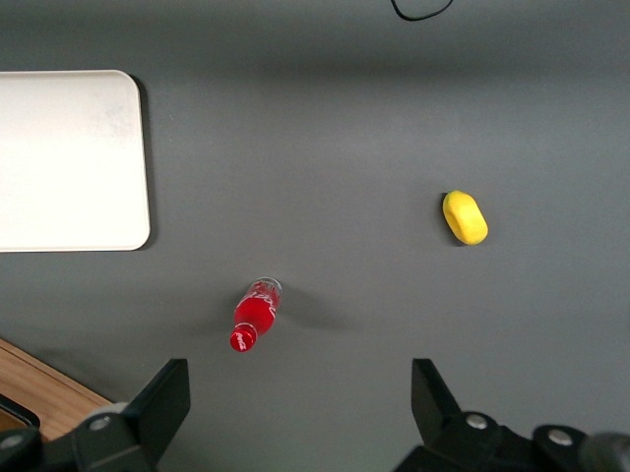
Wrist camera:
the red bottle seen at (254, 313) vs the cabinet seen at (44, 398), which is further away
1. the red bottle 2. the cabinet
2.

Camera-to-yellow lemon seen at (465, 217) range?
1. 139 mm 2. 70 mm 3. 544 mm 4. 275 mm
3.

Determine whether the surface at (594, 398) is positioned at a distance of less than 1000 mm from the camera.
1. No 2. Yes
2.

How distant is the red bottle seen at (254, 313) from the cabinet seen at (44, 398)?
1. 585 mm 2. 381 mm
2.

Determine whether the surface at (570, 184) is positioned at a distance of less than 430 mm from the camera.
1. No 2. Yes
1.

Estimate depth: the surface at (122, 254).
1. 1108 mm 2. 602 mm
2.

What's the camera depth reading for the surface at (466, 342)?
1. 627 mm 2. 1260 mm
1.

